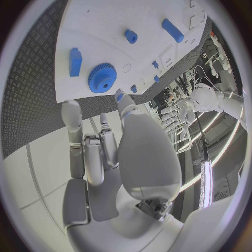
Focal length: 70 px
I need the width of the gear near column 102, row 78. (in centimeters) Edge to edge, the gear near column 102, row 78 spans 5.4 cm.
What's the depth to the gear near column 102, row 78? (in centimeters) The gear near column 102, row 78 has a depth from the camera of 11.2 cm.
